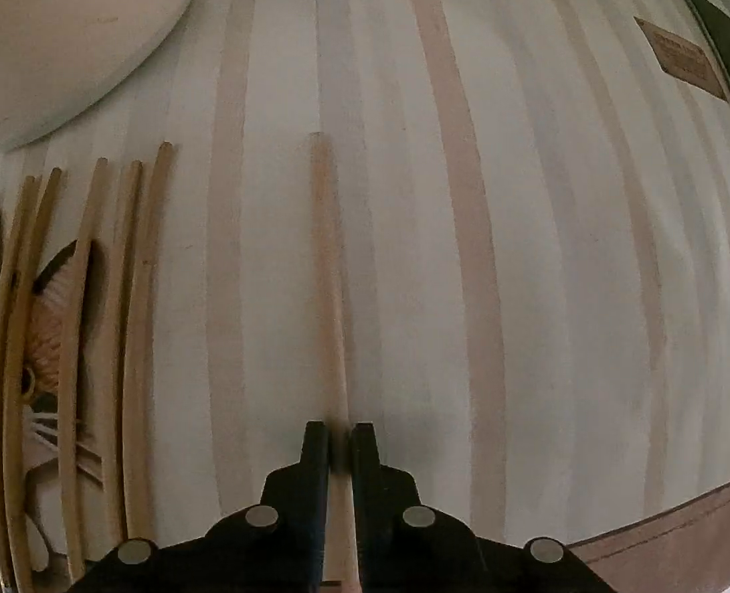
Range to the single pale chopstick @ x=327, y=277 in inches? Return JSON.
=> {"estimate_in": 5.7}
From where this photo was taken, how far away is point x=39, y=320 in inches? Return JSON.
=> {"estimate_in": 5.4}
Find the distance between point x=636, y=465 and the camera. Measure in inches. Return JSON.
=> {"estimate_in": 5.5}
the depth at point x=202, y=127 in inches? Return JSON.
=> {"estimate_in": 6.0}
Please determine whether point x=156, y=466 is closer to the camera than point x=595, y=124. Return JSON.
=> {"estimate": true}
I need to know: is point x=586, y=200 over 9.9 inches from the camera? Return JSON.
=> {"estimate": false}
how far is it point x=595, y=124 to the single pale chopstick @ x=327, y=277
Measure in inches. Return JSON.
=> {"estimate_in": 5.9}
